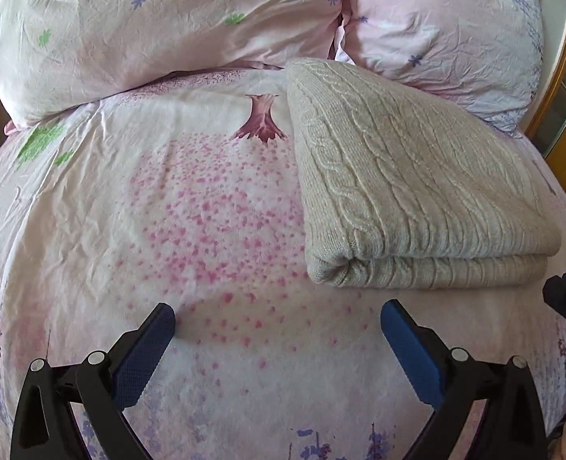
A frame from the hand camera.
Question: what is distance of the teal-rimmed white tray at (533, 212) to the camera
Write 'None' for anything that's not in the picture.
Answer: None

Question: quick q: pixel (365, 204) farther from cam than pixel (93, 233)? Yes or no?
Answer: no

Question: Locate the bed sheet and estimate the distance from the camera (cm). Write 'None' for anything that's not in the picture.
Answer: (207, 221), 14.0 centimetres

